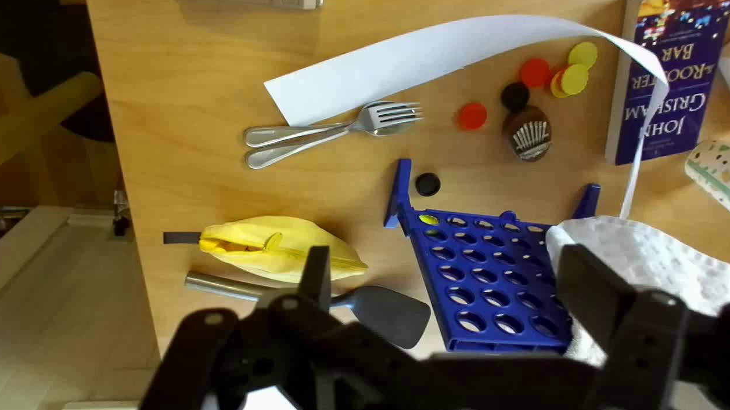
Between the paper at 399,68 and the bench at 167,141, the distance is 27.1 centimeters.
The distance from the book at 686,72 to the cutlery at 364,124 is 35.8 centimeters.
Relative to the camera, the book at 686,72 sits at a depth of 46.7 centimeters.
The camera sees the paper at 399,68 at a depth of 44.9 centimeters.
